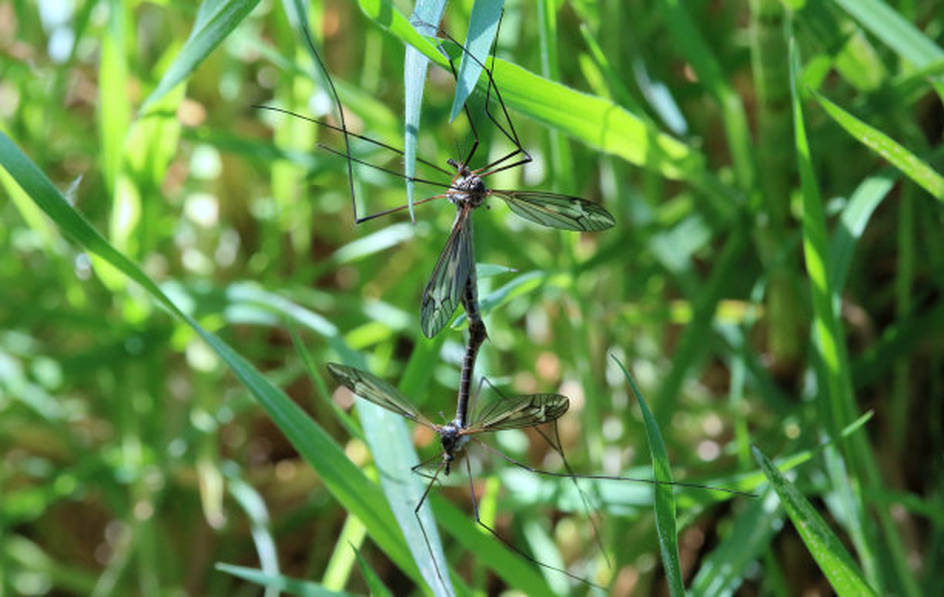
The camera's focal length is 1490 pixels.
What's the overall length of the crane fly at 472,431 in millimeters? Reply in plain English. Judging from the image, the crane fly at 472,431 is about 63 mm long.
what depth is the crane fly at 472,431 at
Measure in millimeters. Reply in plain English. From the viewpoint of this photo, the crane fly at 472,431 is 217 mm away.
